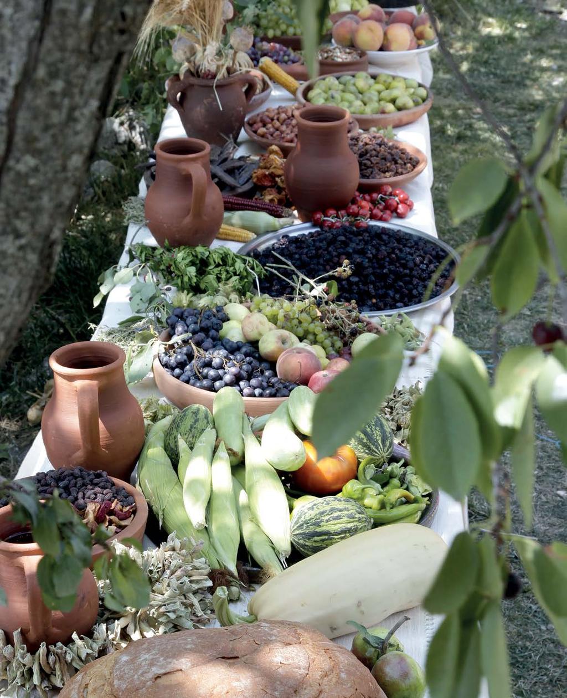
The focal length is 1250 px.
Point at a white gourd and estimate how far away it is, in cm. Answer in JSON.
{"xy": [354, 579], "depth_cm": 172.0}
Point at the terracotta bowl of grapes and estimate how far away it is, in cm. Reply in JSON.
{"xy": [200, 395], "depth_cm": 208.1}
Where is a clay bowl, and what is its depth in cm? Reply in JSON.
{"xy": [376, 117], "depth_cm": 339.2}
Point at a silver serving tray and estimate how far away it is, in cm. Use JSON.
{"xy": [393, 227], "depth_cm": 274.2}
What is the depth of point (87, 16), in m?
1.069
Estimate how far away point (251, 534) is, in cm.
181.9
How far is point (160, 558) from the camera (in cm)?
174.5
